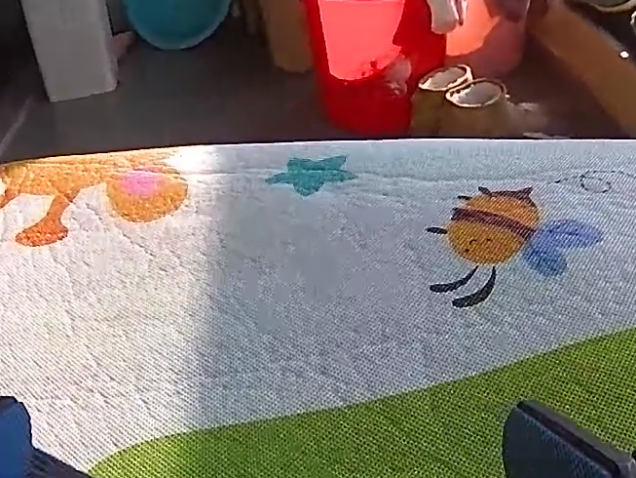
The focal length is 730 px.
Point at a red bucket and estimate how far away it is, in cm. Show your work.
Location: (368, 19)
Endpoints: (310, 42), (445, 45)
Apparent size = √((445 − 310)² + (45 − 42)²) = 135 px
Real size ≈ 26.4 cm
Distance from the camera = focal length × real size ÷ apparent size = 730 × 26.4 ÷ 135 = 142.8 cm
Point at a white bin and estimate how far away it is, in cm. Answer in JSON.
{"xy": [65, 7], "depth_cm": 172.8}
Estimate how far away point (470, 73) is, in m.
1.460
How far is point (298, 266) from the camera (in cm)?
29.7
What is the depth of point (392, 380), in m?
0.239
